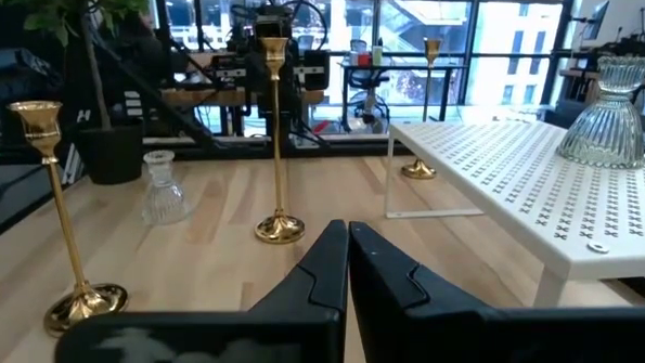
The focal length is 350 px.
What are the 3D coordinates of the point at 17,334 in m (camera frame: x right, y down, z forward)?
(-0.264, 0.133, 0.300)

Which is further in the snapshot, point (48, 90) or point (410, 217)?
point (48, 90)

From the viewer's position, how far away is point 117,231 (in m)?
0.462

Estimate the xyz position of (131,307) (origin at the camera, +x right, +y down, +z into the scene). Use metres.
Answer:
(-0.183, 0.120, 0.332)

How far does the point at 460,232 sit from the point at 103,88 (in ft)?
2.251

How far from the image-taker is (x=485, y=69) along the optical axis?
3.525m

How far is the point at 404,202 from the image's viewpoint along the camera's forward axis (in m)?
0.556

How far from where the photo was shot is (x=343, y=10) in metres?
3.177

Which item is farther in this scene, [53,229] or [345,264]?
[53,229]

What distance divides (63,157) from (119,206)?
22.5cm

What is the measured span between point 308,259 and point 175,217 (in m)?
0.457

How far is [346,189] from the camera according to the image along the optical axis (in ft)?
1.998

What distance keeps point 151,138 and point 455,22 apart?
10.992 feet

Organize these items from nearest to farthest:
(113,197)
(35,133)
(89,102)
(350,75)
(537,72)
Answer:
(35,133), (113,197), (89,102), (350,75), (537,72)

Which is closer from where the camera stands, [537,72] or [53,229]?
[53,229]

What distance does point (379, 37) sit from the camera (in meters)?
3.294

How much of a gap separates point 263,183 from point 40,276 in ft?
1.092

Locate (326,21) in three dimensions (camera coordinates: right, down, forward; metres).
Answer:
(0.040, -1.464, 3.178)

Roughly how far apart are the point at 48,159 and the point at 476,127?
1.472 feet

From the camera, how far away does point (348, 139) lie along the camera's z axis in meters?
0.834

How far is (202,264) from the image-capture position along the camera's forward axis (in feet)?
1.302

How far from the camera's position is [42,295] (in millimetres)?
344

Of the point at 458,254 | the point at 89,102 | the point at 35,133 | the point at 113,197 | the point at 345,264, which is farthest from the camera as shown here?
the point at 89,102
